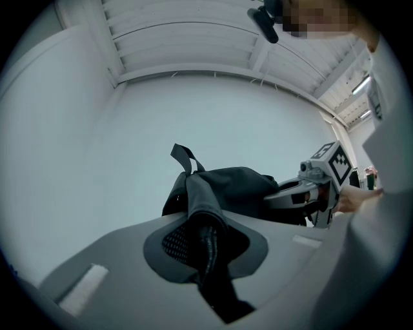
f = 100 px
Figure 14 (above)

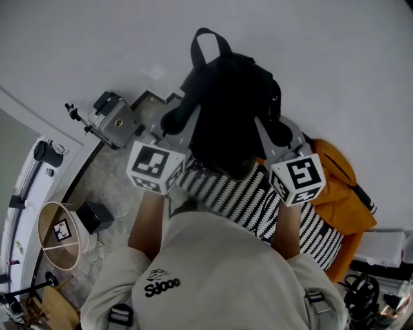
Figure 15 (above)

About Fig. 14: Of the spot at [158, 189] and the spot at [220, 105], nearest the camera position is the spot at [158, 189].
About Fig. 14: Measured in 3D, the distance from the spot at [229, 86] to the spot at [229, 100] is 14.0 inches.
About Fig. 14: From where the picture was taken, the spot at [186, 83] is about 40.9 inches away.
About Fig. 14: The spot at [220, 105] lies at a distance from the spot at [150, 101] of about 31.1 inches.
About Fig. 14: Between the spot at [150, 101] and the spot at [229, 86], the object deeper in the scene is the spot at [229, 86].
